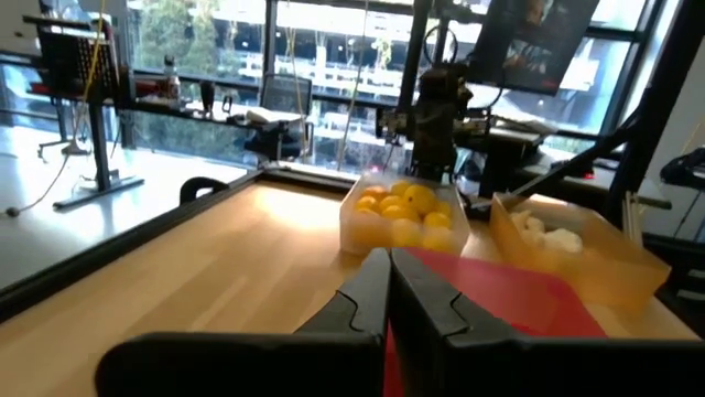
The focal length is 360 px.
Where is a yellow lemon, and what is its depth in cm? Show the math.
Pixel: (420, 196)
Edges: (409, 188), (433, 208)
Size in the image = √((433 - 409)² + (208 - 188)²) = 31 px
True size ≈ 5.5 cm
Depth = focal length × true size / size in the image = 360 × 5.5 / 31 = 63.9 cm
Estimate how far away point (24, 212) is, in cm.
236.8
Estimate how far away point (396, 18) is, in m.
3.076
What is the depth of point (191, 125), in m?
3.701
